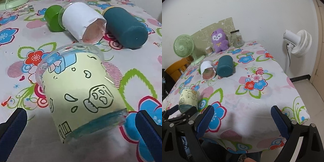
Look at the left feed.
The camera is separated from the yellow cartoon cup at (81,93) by nine centimetres.
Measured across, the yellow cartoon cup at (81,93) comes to six centimetres.
